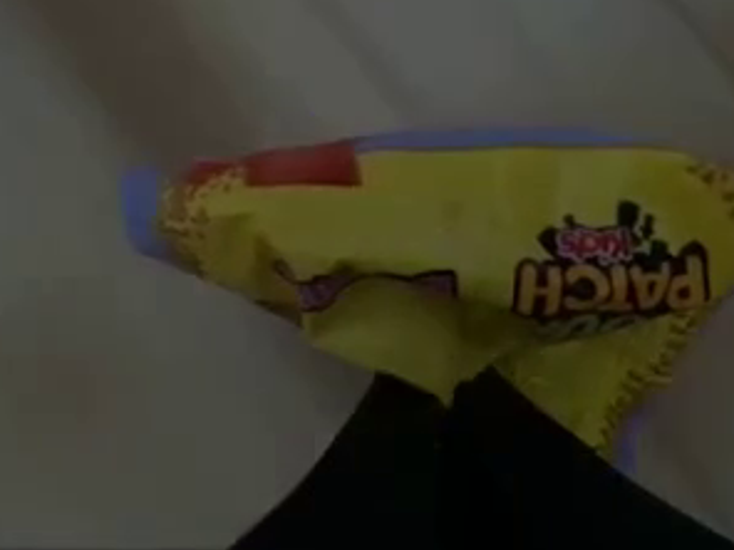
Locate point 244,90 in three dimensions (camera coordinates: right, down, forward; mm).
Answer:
(-20, -31, 133)

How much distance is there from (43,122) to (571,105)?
96 mm

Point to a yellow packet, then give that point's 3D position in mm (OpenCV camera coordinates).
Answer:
(467, 266), at (11, -1, 92)

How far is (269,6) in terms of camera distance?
0.422ft

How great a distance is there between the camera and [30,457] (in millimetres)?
166

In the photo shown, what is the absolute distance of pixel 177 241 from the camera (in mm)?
99

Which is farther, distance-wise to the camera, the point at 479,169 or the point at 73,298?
the point at 73,298

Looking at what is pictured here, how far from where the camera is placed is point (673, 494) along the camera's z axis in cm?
12.0

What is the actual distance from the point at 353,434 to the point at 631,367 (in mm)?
43

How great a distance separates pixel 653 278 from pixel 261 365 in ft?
0.239

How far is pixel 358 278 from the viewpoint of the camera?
0.310 feet

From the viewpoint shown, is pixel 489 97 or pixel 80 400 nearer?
pixel 489 97

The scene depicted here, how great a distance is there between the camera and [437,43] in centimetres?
12.0

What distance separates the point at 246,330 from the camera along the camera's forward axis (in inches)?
5.57

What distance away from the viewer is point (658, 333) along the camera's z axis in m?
0.101

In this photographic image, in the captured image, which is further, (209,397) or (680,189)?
(209,397)

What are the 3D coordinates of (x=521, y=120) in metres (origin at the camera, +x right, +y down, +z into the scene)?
(0.023, -0.023, 0.118)
